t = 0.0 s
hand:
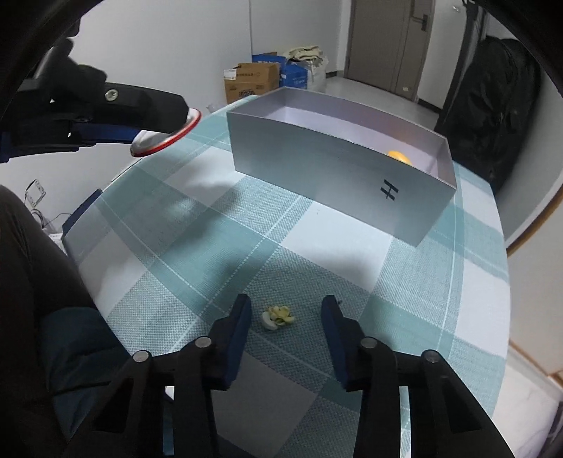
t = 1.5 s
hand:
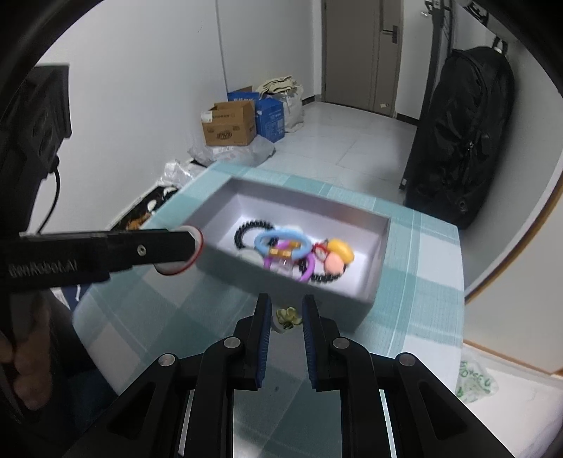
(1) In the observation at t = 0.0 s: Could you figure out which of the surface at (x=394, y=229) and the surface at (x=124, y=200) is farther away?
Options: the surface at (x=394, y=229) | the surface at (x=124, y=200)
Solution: the surface at (x=124, y=200)
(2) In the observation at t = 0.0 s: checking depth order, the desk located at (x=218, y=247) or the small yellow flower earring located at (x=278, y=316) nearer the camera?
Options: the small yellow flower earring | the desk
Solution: the small yellow flower earring
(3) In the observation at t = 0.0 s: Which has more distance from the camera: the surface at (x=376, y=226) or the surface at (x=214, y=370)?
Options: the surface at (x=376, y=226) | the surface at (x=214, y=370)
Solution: the surface at (x=376, y=226)
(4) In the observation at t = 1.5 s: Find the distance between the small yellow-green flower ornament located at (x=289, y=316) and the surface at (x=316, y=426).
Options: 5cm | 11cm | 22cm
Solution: 11cm
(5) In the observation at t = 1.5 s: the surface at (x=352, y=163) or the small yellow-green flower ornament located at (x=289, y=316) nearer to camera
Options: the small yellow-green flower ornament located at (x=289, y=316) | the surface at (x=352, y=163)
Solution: the small yellow-green flower ornament located at (x=289, y=316)
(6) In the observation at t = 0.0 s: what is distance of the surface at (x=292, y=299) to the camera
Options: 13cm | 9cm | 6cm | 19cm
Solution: 13cm
